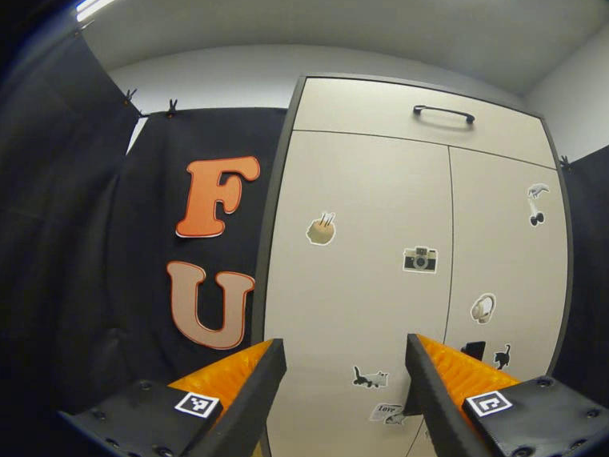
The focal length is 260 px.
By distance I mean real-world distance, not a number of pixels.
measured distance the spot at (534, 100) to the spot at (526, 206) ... 2377 mm
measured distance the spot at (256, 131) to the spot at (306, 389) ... 909 mm
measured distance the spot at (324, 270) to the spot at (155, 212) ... 749 mm
